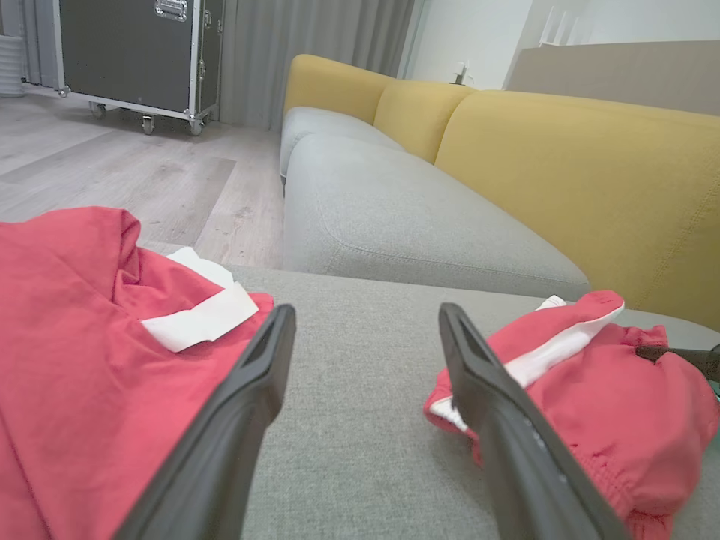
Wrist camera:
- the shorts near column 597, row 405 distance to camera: 0.2 metres
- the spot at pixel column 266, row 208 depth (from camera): 1.6 metres
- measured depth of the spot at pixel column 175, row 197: 1.4 metres
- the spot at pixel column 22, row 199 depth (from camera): 1.2 metres
